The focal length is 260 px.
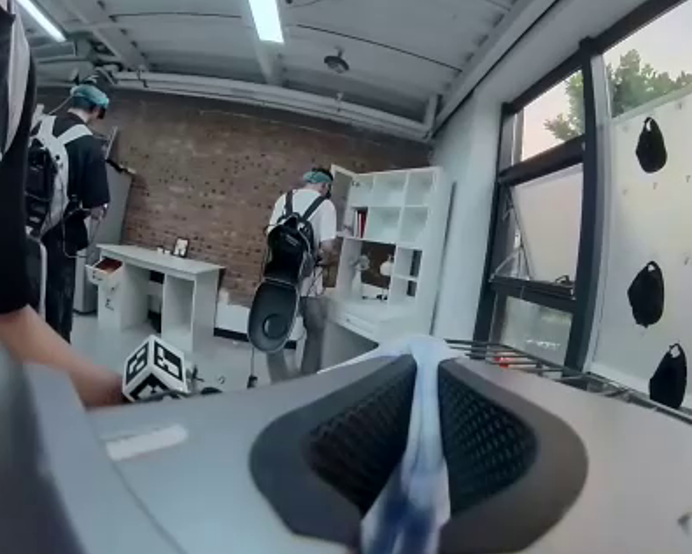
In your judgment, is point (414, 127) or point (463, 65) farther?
point (414, 127)

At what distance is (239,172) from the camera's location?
111.13 inches

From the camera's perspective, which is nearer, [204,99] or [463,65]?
[463,65]

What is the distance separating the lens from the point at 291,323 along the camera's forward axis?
1797 millimetres

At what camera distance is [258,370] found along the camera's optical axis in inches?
93.30

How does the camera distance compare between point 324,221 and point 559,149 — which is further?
point 324,221

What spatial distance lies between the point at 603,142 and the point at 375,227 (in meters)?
1.923

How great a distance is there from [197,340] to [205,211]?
1.326m

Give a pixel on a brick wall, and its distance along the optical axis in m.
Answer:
[211, 202], 2.860 m

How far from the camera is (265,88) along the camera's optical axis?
92.51 inches

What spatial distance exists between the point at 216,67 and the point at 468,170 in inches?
124.49

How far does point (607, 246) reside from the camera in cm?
81.8

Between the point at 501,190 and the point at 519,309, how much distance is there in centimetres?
91.7

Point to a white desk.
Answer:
(158, 267)

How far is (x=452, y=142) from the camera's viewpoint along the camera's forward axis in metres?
2.150

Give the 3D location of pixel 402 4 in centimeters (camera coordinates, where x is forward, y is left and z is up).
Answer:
(125.5, -25.0, 188.4)

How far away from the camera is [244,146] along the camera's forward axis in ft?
9.129

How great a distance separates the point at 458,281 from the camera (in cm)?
185.0

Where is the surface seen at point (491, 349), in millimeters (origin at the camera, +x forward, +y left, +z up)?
(1035, -606, -340)
